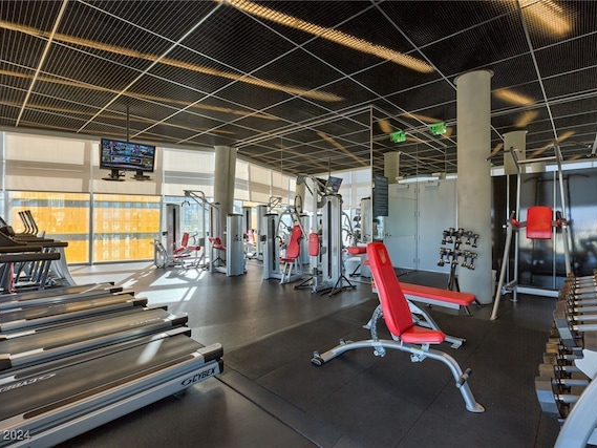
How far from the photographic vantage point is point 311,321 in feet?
12.6

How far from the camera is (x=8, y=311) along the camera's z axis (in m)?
3.37

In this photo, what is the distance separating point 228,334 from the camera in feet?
11.3

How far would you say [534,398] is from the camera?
2.09m

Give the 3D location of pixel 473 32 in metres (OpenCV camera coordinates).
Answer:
(2.00, -2.19, 3.40)

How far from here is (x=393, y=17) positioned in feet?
10.5

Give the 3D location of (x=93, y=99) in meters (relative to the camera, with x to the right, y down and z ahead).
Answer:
(-3.66, -2.24, 5.56)

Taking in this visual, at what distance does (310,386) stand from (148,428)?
109 cm

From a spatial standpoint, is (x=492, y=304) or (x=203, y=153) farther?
(x=203, y=153)

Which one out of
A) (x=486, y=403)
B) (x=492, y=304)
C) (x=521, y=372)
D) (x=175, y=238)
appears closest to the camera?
(x=486, y=403)

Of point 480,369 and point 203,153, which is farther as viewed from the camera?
point 203,153

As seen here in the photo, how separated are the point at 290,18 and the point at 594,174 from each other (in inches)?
215

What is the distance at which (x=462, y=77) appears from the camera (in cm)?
441

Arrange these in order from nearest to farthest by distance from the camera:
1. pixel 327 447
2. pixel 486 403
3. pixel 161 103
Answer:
pixel 327 447, pixel 486 403, pixel 161 103

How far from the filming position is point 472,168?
442 cm

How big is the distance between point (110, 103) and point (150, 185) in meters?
3.47

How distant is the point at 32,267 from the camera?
583 centimetres

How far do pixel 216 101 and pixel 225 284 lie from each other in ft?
11.7

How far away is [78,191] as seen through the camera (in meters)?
7.94

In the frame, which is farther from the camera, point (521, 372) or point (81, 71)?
point (81, 71)

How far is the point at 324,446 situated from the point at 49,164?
8970 millimetres

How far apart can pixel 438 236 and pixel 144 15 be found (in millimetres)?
6818

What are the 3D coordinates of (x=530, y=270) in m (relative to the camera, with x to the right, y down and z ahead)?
(4.29, 0.85, 5.47)
